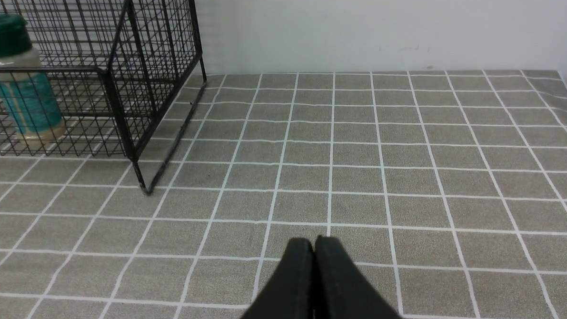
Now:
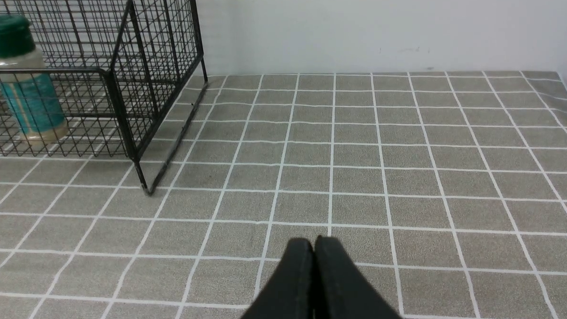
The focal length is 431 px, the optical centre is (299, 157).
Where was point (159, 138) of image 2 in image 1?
[158, 138]
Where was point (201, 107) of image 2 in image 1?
[200, 106]
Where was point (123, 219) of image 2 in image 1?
[121, 219]
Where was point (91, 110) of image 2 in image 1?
[89, 109]
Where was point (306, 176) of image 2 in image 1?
[305, 175]
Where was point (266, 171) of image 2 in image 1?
[265, 170]
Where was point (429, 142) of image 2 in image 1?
[429, 141]
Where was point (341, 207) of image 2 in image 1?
[340, 207]
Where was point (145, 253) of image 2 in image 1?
[144, 253]
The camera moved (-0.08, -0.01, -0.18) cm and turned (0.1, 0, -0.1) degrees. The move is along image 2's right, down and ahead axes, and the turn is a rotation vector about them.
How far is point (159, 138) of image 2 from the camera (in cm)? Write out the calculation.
Match in image 1: (158, 138)
Lens distortion: small
Corrected for the turn = (158, 138) rotated by (-0.1, 0, 0.1) degrees = (158, 139)
Shift in x = 158 - 159 = -1 px, too small to triangulate
Depth by eye ≈ 46.8 cm
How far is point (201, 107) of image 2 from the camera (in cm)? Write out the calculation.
Match in image 1: (200, 106)
Lens distortion: small
Corrected for the turn = (200, 106) rotated by (-0.1, 0, 0.1) degrees = (200, 107)
Shift in x = 200 - 201 = -1 px, too small to triangulate
Depth by eye ≈ 52.6 cm
